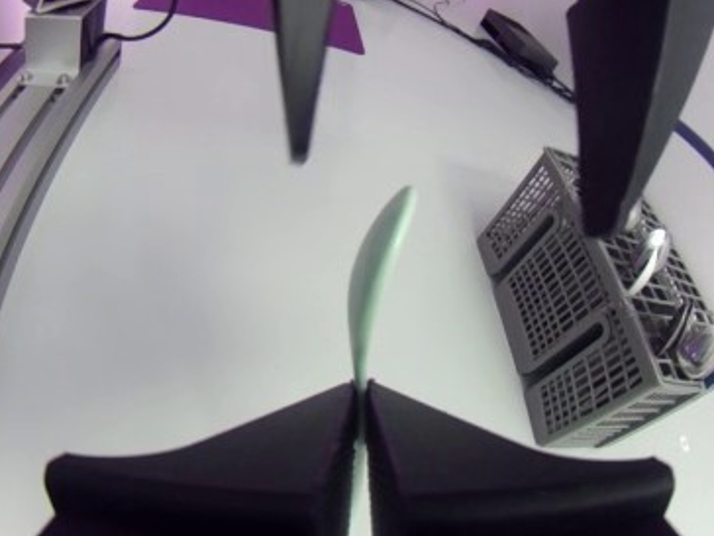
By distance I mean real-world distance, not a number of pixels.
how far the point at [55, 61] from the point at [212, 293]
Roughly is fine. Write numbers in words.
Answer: Twenty-five centimetres.
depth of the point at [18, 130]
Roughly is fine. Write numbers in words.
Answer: Twenty-five centimetres.
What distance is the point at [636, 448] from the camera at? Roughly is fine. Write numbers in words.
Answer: Thirty-three centimetres.
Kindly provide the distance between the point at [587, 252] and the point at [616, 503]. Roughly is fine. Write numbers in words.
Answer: Twenty-nine centimetres.
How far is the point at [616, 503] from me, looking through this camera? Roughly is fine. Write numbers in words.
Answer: Three centimetres.
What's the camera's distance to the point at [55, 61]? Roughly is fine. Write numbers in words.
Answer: Twenty-nine centimetres.
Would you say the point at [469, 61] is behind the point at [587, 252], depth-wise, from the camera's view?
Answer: Yes.
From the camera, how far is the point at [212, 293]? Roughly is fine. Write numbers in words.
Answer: Twenty-eight centimetres.
